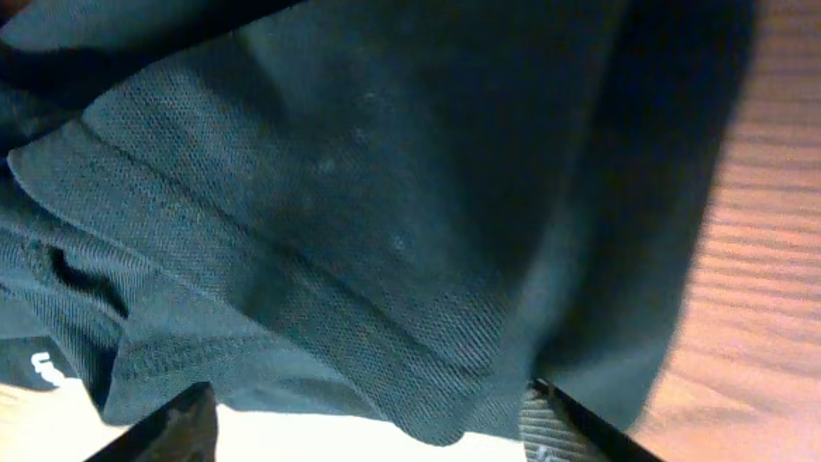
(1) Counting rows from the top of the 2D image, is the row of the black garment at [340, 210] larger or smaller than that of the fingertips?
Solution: Smaller
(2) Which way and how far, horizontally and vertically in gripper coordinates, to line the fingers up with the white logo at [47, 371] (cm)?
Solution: Left by 14.1 cm, then down by 6.0 cm
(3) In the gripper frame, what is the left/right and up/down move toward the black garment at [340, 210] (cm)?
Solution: Left by 0.5 cm, then up by 3.9 cm
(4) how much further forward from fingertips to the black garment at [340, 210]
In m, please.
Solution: ~0.019 m
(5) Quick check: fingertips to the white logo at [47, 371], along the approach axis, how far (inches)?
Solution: ~3.4 in
